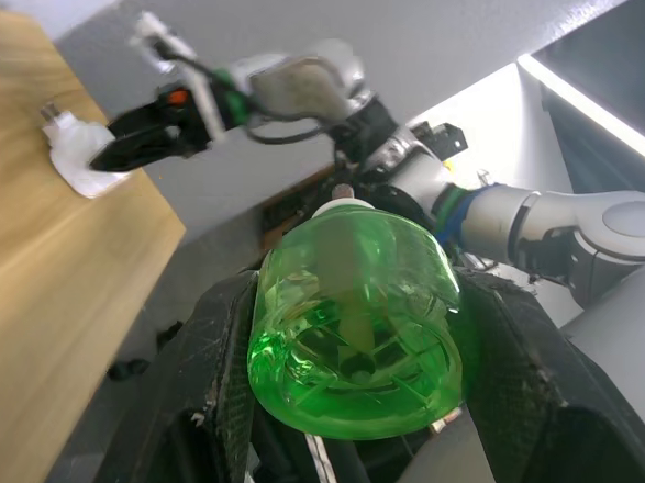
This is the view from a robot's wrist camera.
From the lens, the surface at (438, 163) is about 0.392 m away.
From the lens, the green bottle at (352, 317) is about 0.074 m away.
From the lens, the surface at (533, 18) is about 0.939 m away.
From the lens, the surface at (43, 382) is about 0.264 m away.
From the lens, the surface at (292, 86) is about 0.349 m away.
From the lens, the surface at (574, 240) is about 0.296 m away.
